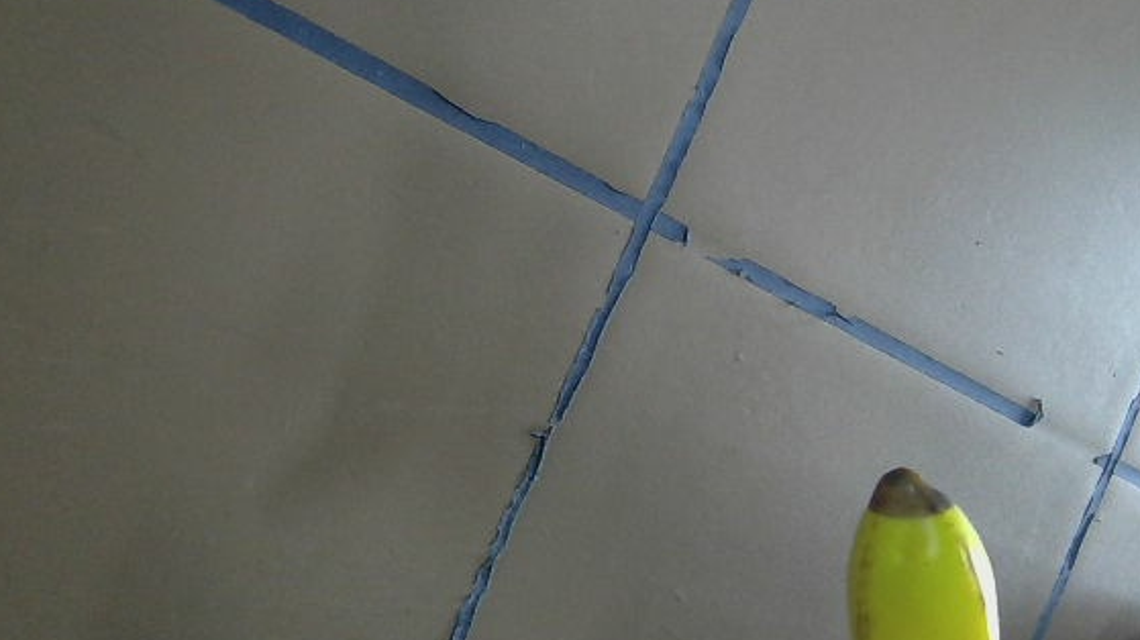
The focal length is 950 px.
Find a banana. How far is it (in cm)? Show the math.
Position in the image: (924, 616)
Opposite edges: (851, 626), (998, 626)
Size in pixels = 998 - 851 = 147 px
Physical size ≈ 3.1 cm
Depth = focal length * physical size / size in pixels = 950 * 3.1 / 147 = 20.0 cm
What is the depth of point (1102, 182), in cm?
57.8
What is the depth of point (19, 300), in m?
0.328
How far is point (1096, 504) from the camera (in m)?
0.626
